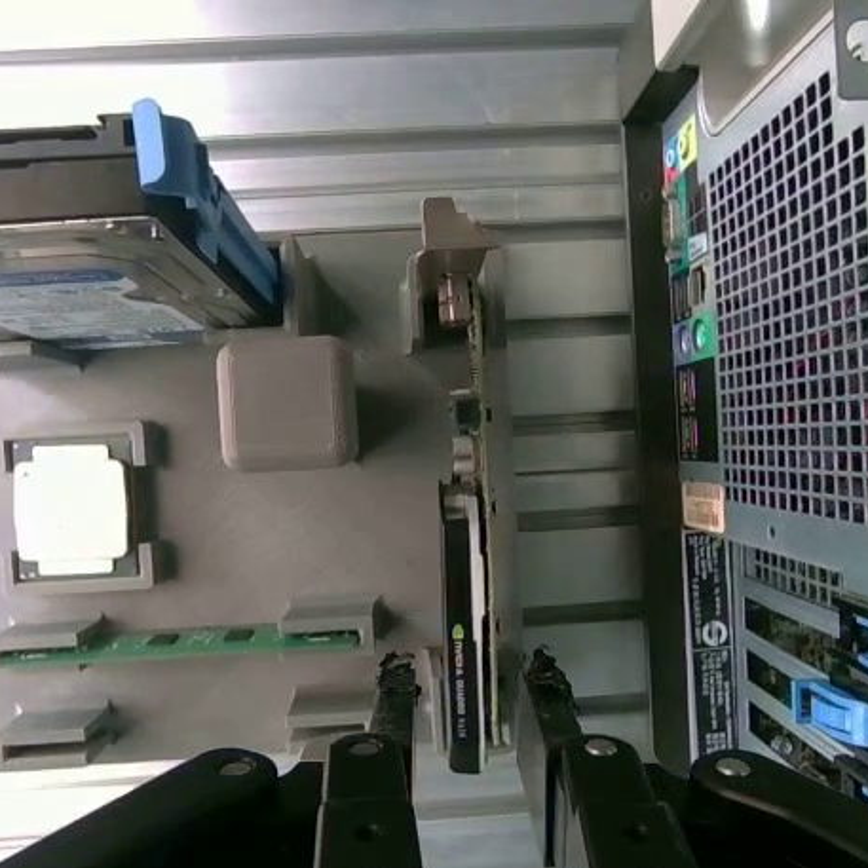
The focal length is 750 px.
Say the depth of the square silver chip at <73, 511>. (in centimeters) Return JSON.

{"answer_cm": 28.3}

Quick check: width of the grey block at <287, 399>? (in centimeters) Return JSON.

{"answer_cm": 3.0}

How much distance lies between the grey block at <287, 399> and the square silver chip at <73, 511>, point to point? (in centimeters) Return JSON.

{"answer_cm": 16.3}

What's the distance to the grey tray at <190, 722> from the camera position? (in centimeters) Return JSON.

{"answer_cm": 30.3}

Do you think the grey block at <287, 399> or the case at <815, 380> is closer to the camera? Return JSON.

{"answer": "grey block"}

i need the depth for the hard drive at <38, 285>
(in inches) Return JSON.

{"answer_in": 7.6}

